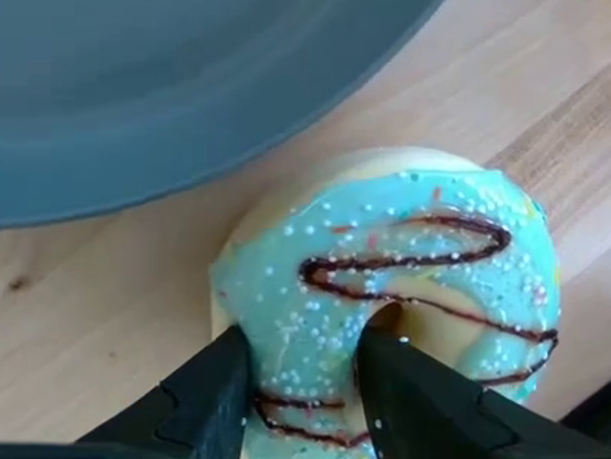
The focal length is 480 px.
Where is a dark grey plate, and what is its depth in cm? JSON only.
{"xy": [62, 94], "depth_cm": 8.5}
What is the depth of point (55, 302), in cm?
9.8
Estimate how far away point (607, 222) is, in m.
0.123
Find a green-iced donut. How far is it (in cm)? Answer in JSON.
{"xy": [416, 273], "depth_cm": 8.3}
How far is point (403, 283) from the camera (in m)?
0.084
